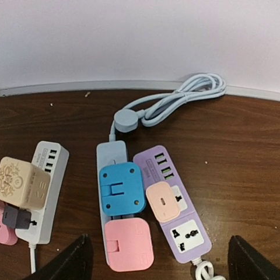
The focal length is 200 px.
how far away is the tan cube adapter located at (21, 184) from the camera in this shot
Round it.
Roughly 19 cm.
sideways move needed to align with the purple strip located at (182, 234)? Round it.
Right by 3 cm.
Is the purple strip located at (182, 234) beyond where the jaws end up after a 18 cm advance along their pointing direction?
Nope.
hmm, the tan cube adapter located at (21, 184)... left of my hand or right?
Left.
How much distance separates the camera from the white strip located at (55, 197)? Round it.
Roughly 27 cm.
